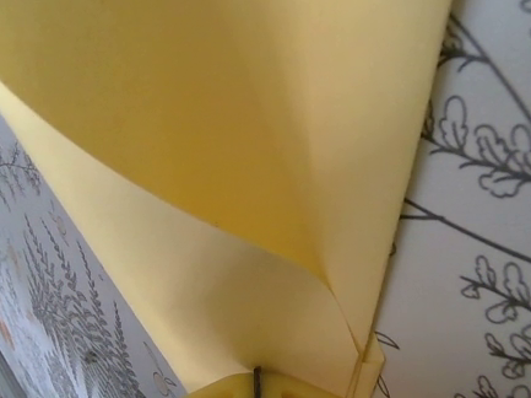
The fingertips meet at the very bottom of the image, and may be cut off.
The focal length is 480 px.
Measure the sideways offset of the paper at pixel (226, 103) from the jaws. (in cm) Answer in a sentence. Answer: It's 0.5 centimeters left.
